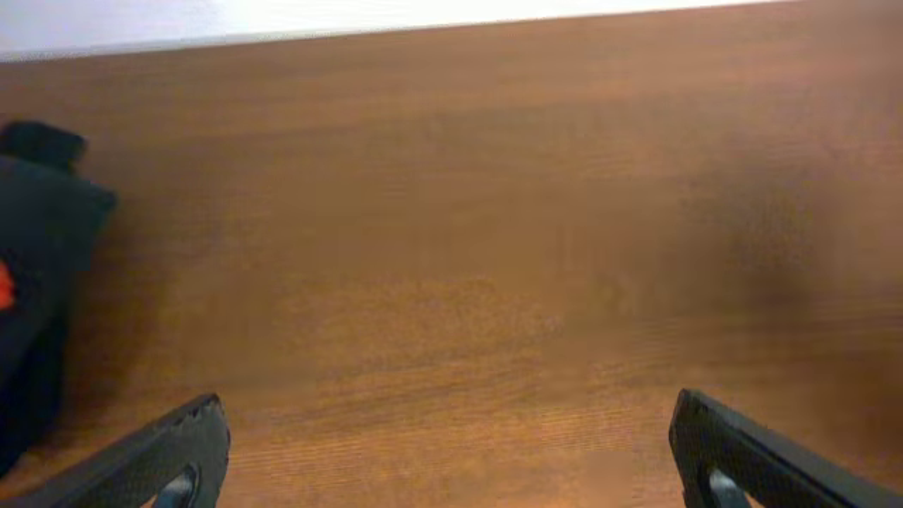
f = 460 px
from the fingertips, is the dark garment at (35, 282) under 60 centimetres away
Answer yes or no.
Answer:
yes
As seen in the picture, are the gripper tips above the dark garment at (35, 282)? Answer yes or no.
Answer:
no
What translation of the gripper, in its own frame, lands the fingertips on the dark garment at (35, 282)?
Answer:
23.7 centimetres left, 5.5 centimetres down, 15.2 centimetres forward
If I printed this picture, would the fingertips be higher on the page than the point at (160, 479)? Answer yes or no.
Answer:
yes
